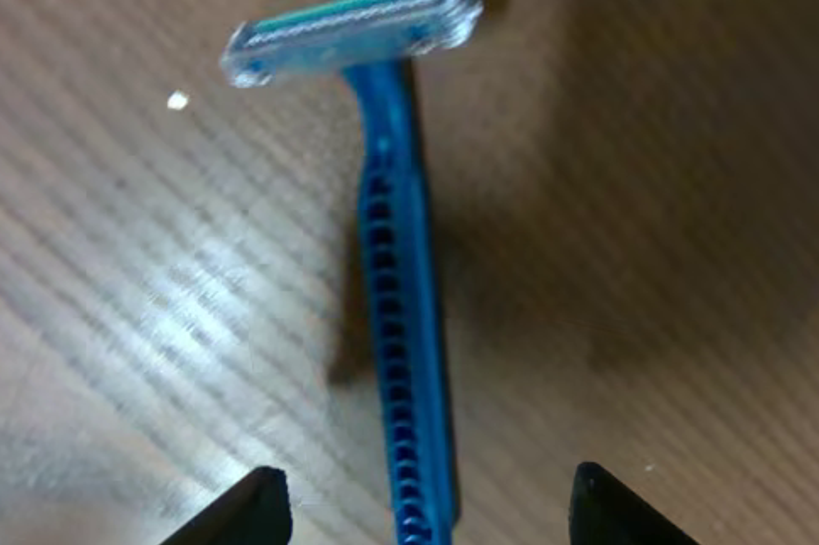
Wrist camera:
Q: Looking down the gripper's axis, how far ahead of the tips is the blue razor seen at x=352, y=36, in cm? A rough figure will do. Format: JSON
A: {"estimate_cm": 3}
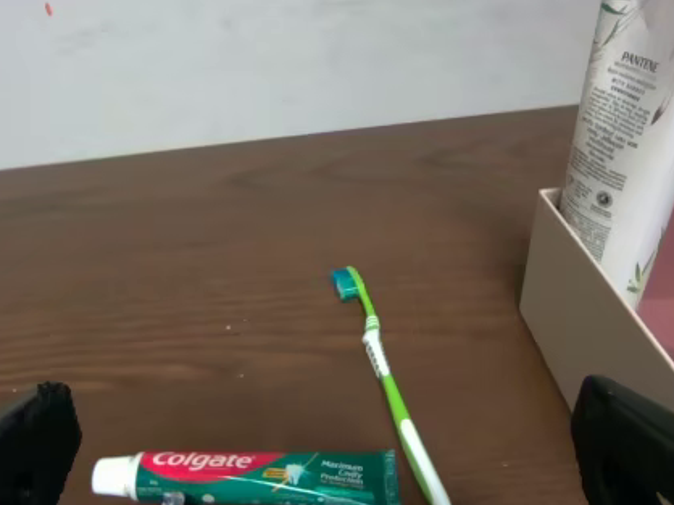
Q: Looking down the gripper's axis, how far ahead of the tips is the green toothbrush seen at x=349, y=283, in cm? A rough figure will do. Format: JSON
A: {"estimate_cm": 25}
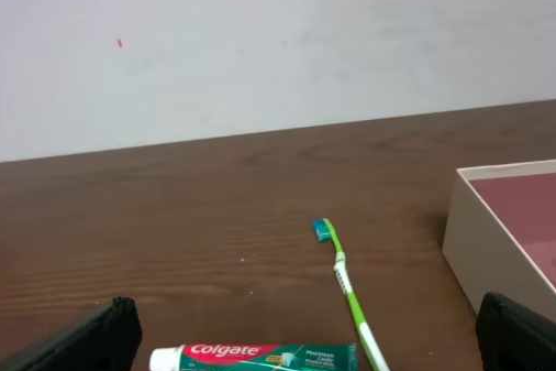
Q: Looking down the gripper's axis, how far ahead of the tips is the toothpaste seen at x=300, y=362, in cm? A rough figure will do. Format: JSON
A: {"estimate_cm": 9}
